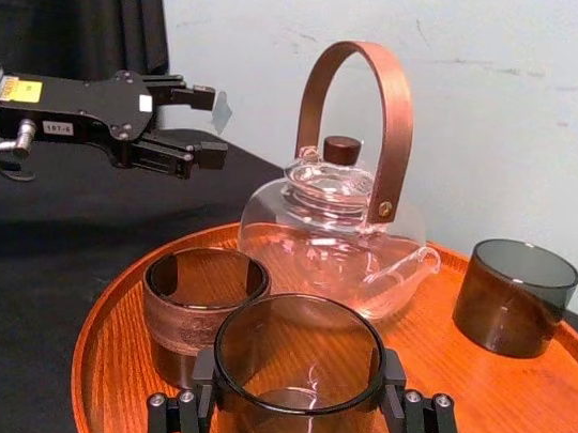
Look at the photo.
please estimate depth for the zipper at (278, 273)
I can't tell, because I don't see any zipper.
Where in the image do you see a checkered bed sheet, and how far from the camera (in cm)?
I can't answer that: there isn't a checkered bed sheet in the photo.
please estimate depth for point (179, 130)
It's roughly 80.4 cm from the lens.
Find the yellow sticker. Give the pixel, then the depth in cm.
(18, 89), 27.5 cm
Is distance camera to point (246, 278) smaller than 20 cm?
no
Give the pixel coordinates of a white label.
(58, 128)
